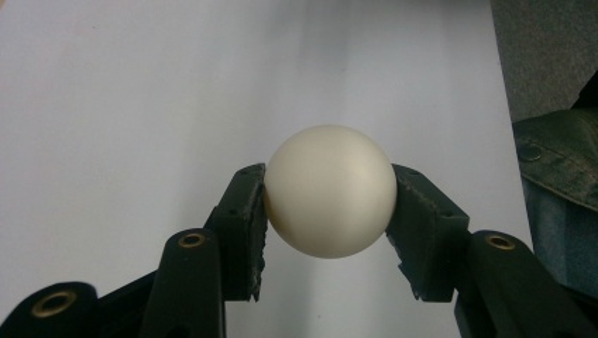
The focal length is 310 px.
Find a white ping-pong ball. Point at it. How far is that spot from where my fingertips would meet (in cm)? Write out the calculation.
Where the fingertips would meet: at (326, 186), depth ≈ 11.2 cm
White ping-pong ball: at (329, 179), depth ≈ 8.0 cm
Ahead = object depth − fingertip depth = 8.0 − 11.2 = -3.2 cm
Right of the fingertips ≈ -0.2 cm
Down from the fingertips ≈ -0.4 cm
Distance = √(ahead² + right² + down²) = √((-3.2)² + (-0.2)² + (-0.4)²) = 3.2 cm
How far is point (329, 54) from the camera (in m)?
0.26
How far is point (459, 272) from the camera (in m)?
0.07
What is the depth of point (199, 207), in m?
0.22
